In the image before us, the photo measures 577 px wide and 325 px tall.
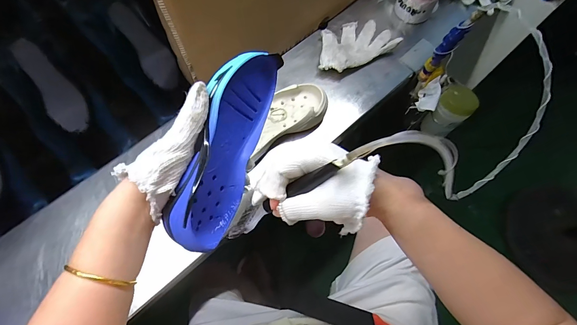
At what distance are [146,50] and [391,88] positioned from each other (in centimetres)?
51.5

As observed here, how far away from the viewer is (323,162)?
28.2 centimetres

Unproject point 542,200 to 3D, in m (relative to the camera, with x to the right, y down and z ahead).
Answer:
(1.097, 0.165, 1.319)

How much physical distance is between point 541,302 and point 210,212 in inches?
13.01

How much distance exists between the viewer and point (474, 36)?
2.885 feet

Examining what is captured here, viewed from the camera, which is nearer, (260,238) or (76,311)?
(76,311)

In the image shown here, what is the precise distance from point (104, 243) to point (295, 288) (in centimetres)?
95.5

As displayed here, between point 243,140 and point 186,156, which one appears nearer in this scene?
point 186,156

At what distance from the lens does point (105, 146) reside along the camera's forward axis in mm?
592

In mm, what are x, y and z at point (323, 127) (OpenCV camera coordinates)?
(69, -70, 608)

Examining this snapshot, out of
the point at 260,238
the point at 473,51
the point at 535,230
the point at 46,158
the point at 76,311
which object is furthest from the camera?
the point at 535,230

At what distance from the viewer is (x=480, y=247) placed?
30.1 centimetres

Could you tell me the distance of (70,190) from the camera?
513 millimetres

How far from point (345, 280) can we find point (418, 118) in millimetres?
421

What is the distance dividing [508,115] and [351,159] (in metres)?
1.26

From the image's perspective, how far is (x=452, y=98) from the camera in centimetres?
65.4

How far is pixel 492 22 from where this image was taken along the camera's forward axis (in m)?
0.83

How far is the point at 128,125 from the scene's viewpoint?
60.6cm

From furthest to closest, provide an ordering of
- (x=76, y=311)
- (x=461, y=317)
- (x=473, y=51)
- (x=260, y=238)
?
(x=260, y=238), (x=473, y=51), (x=461, y=317), (x=76, y=311)

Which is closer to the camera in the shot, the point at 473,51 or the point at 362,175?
the point at 362,175

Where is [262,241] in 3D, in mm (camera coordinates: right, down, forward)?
(-99, 296, 1145)

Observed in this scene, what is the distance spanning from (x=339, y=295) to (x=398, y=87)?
43.8cm

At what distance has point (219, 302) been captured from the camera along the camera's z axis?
24.11 inches
